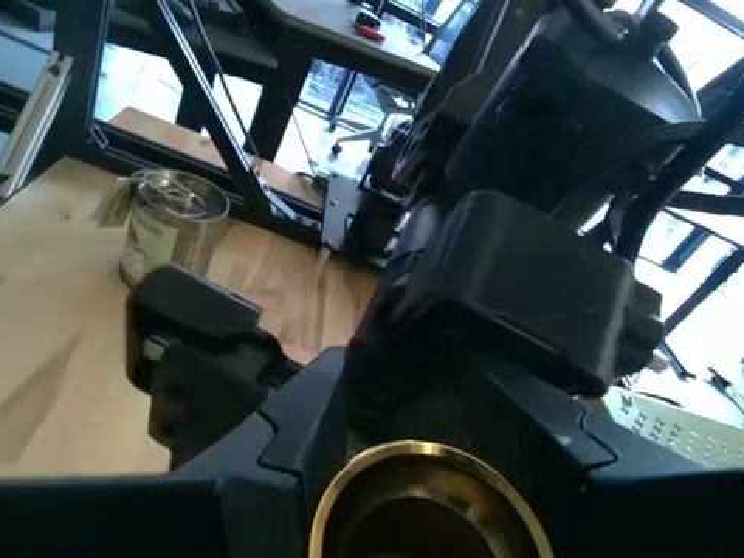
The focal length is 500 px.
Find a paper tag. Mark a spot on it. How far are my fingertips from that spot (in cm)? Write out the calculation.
Where the fingertips would meet: at (414, 364), depth ≈ 10.9 cm
Paper tag: at (112, 211), depth ≈ 41.8 cm
Ahead = object depth - fingertip depth = 41.8 - 10.9 = 30.9 cm
Right of the fingertips ≈ -22.2 cm
Down from the fingertips ≈ -7.4 cm
Straight-line distance = sqrt(ahead^2 + right^2 + down^2) = sqrt(30.9^2 + (-22.2)^2 + (-7.4)^2) = 38.8 cm
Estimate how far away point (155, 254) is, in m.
0.417
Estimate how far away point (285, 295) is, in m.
0.526
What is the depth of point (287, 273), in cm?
55.7
